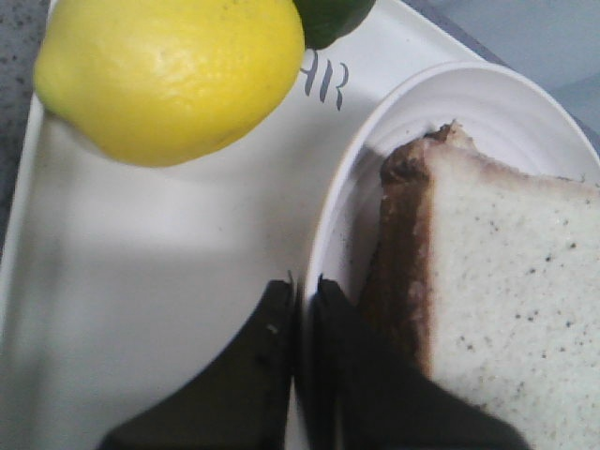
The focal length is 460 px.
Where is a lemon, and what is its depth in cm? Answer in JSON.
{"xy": [163, 80], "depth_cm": 12.4}
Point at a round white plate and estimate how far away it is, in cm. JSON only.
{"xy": [516, 122], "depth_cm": 20.5}
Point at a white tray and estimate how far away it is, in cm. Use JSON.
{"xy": [136, 267], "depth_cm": 15.8}
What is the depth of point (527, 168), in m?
0.216
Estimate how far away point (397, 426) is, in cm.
6.1
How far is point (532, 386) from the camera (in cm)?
13.6
